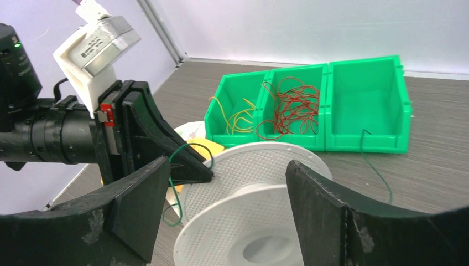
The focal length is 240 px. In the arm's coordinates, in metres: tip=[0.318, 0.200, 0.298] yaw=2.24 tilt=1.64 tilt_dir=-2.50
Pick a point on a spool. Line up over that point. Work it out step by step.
Spool: at (238, 232)
Where the gripper would land: (267, 231)
Offset right in the image ≈ -0.026 m
Offset up in the image ≈ 0.000 m
Image right, in the arm's axes = (cos(yaw), sin(yaw)) = (cos(2.24), sin(2.24)) = (-0.620, 0.784)
Image up, in the arm's axes = (-sin(yaw), cos(yaw)) = (-0.784, -0.620)
Move = offset right × image right + offset up × image up = -0.026 × (-0.620, 0.784) + 0.000 × (-0.784, -0.620) = (0.016, -0.020) m
New position = tip + move = (0.318, 0.200) + (0.016, -0.020) = (0.334, 0.180) m
Distance to move = √(0.016² + (-0.020)²) = 0.026 m
Already lined up (within 0.02 m)? 0.026 ≥ 0.02, so no
